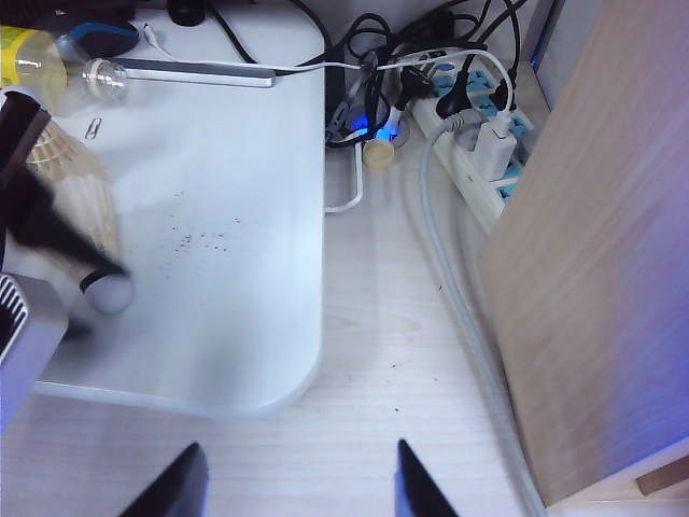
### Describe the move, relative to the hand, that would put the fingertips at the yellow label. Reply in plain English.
0.268 m to the left, 0.028 m up and 0.356 m forward.

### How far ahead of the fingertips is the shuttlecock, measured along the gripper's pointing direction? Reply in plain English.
Something like 0.252 m.

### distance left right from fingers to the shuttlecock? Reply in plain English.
From here, 0.191 m to the left.

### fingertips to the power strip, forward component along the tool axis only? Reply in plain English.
0.341 m ahead.

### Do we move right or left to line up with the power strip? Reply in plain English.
Right, as far as I can tell.

